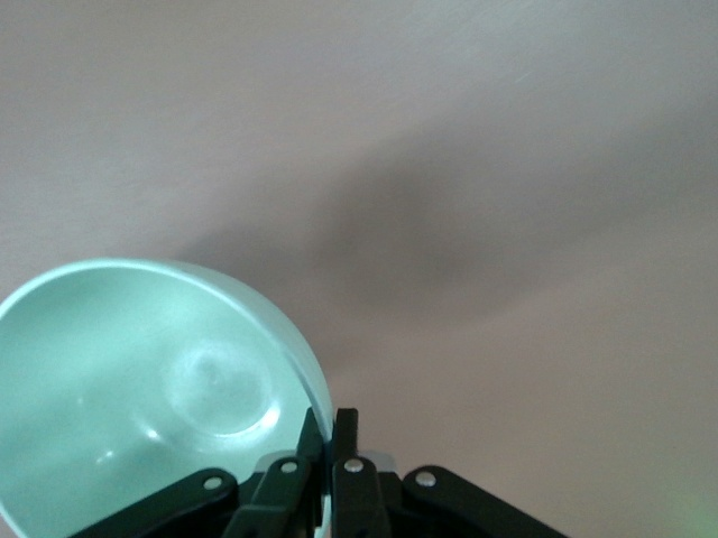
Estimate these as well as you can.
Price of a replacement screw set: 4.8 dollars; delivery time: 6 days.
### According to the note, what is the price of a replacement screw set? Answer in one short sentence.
The replacement screw set costs 4.8 dollars.

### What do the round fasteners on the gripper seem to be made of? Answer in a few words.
Silvery metal

### Find which of pixel <218, 110> and pixel <144, 503> lies farther from the camera.
pixel <218, 110>

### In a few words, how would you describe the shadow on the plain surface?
Soft and blurry-edged

### Along the viewing direction, how far away is the spot at <472, 201>? Use mm.
~286 mm

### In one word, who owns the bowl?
Unknown

